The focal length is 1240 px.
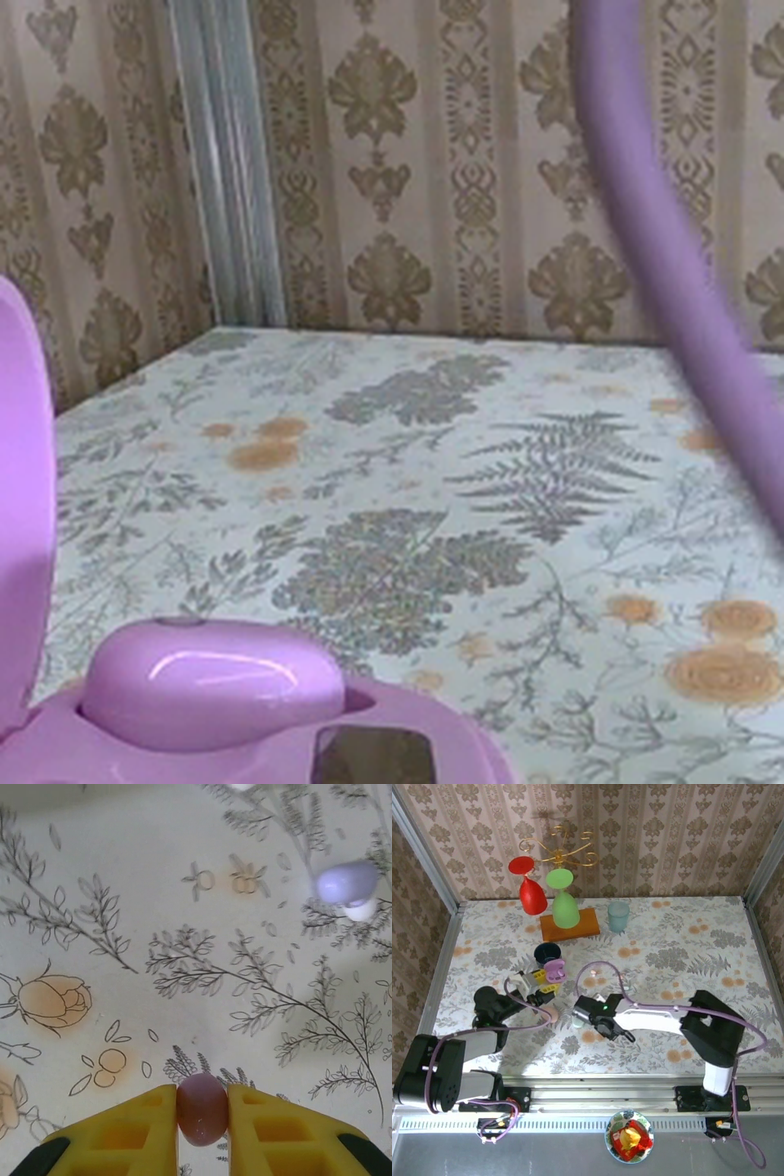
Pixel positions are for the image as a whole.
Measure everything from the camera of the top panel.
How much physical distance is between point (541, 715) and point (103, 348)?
0.50 meters

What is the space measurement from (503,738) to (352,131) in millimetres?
567

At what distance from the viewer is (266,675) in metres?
0.09

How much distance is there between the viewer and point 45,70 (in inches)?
30.66

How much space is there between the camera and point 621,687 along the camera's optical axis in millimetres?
448

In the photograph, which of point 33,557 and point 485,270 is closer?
point 33,557

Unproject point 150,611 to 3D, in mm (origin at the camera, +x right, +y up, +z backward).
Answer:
(-106, -96, -527)

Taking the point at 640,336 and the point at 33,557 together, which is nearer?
the point at 33,557

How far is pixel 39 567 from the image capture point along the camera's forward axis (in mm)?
110

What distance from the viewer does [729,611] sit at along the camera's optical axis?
49.4 centimetres

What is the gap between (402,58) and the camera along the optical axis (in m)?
0.86

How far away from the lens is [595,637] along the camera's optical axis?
1.582 ft

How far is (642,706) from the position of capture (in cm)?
43.7

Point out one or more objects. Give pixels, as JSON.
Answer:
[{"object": "purple cable", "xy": [767, 468]}]

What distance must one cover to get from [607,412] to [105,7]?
42.7 cm

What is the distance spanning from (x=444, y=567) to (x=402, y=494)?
7.9 cm

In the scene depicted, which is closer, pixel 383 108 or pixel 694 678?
pixel 694 678

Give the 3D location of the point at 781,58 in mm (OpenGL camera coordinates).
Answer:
(219, 188, -761)
